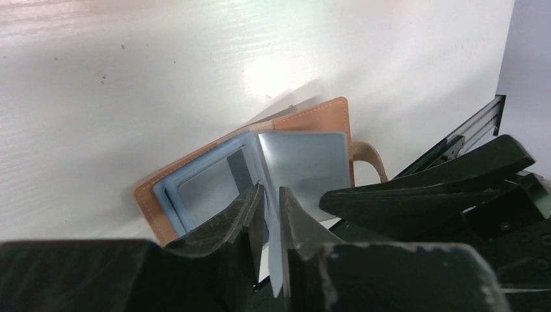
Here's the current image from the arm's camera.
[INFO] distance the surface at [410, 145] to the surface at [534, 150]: 41.4 cm
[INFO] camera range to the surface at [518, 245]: 15.2 cm
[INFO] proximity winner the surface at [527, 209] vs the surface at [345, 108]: the surface at [527, 209]
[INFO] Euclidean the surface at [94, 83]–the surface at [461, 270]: 15.6 cm
